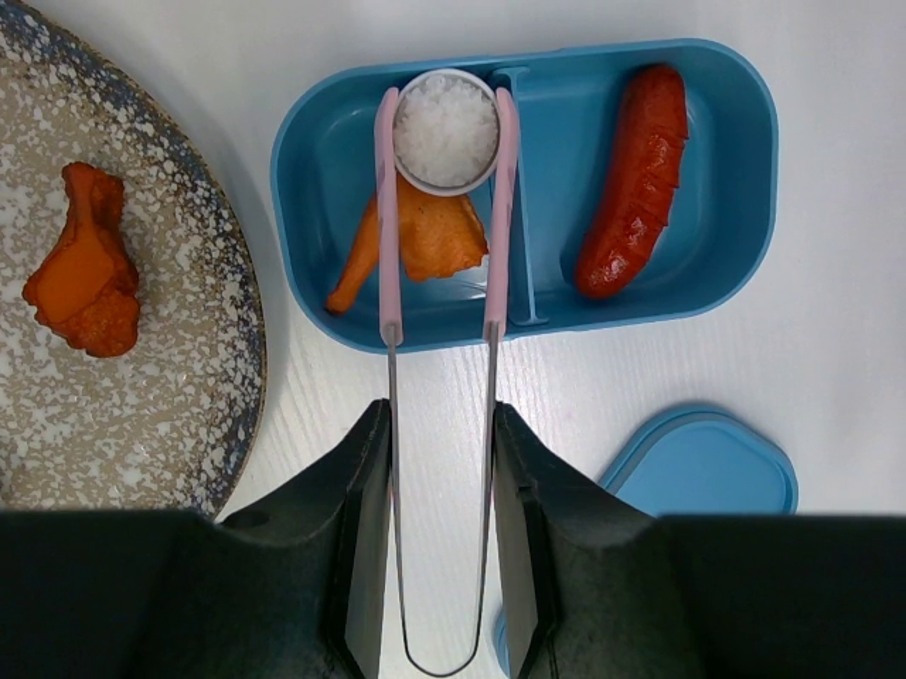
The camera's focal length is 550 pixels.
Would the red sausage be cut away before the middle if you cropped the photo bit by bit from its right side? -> yes
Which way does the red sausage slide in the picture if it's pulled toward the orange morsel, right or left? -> left
